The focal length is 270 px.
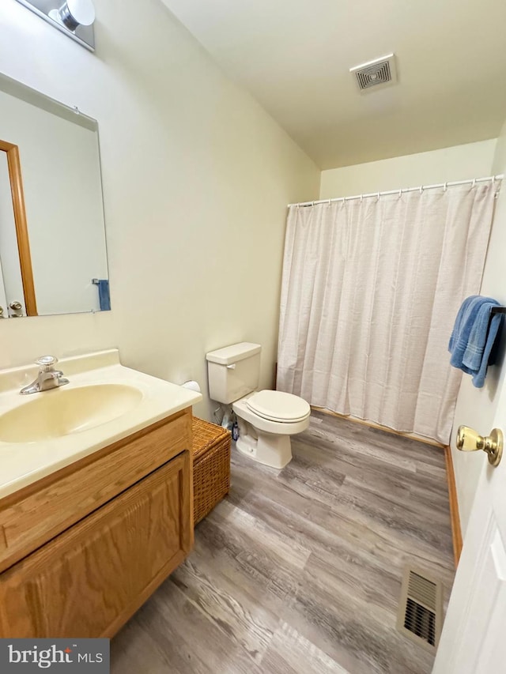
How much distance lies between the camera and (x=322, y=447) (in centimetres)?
202

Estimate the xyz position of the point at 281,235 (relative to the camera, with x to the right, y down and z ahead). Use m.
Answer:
(0.26, -0.91, 2.42)

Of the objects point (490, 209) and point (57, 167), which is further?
point (490, 209)

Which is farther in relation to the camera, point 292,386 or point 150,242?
point 292,386

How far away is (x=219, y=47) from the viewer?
143cm

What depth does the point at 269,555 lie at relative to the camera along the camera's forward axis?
1.21 m

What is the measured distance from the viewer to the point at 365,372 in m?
2.27

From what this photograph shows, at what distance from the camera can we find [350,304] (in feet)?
7.41

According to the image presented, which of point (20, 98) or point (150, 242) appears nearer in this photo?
point (20, 98)

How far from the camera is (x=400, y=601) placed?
3.46ft

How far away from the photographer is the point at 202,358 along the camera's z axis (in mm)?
1764

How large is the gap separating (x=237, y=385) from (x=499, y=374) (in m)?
1.36

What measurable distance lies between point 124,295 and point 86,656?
1192mm

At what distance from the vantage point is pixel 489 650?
0.41 meters

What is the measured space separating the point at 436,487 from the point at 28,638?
77.3 inches

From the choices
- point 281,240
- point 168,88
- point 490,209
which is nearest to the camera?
point 168,88

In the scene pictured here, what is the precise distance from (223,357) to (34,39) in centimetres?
149

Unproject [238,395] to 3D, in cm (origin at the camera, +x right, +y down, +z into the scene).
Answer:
(-10, 41, 189)

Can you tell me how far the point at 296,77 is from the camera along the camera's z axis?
5.28ft

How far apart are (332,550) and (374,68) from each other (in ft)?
8.25

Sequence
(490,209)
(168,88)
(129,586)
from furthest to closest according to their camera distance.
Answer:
(490,209)
(168,88)
(129,586)

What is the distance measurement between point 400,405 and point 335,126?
2209 millimetres

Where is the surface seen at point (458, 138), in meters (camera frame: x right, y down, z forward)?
(1.62, -1.56, 2.13)
